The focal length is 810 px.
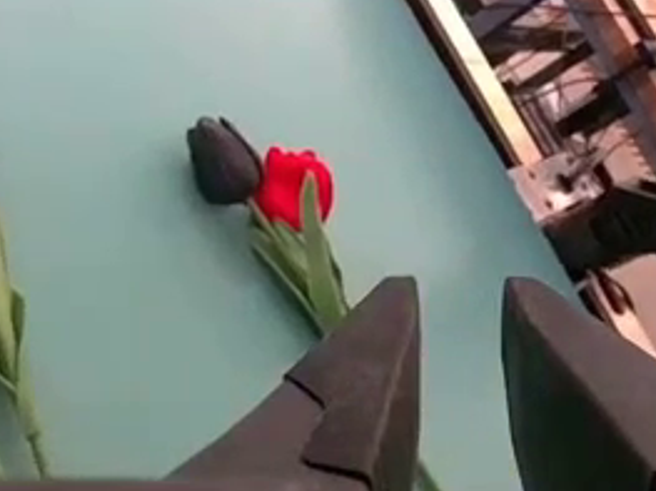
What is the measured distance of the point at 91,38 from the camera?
0.411 m

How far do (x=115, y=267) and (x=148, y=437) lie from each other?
74mm

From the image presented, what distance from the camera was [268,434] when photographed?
0.066 meters

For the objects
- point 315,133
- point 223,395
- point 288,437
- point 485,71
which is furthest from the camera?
point 485,71

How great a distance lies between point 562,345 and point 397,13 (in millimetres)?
642

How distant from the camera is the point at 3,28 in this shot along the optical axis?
373 millimetres

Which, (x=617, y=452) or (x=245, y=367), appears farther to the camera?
(x=245, y=367)

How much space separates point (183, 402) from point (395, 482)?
297 millimetres

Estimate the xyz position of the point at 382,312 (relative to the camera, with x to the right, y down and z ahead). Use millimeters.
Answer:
(6, 7, 91)

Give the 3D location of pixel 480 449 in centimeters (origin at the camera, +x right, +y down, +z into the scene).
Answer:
(9.2, 12.1, 48.7)

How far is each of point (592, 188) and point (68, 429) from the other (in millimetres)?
621

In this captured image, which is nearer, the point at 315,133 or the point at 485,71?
the point at 315,133

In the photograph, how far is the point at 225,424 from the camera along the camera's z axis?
1.191 ft

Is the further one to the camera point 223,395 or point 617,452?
point 223,395

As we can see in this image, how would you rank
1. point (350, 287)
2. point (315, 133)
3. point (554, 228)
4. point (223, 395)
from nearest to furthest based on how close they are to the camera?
point (223, 395), point (350, 287), point (315, 133), point (554, 228)

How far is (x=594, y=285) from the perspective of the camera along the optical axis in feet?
2.200

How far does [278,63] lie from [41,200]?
0.223m

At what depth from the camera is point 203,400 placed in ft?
1.183

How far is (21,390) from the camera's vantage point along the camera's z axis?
290mm

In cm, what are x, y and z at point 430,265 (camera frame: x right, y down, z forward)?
(7.0, 1.3, 54.2)

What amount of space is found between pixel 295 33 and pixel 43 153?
25.0 cm

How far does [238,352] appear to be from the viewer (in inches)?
15.26

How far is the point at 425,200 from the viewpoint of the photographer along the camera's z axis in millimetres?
574
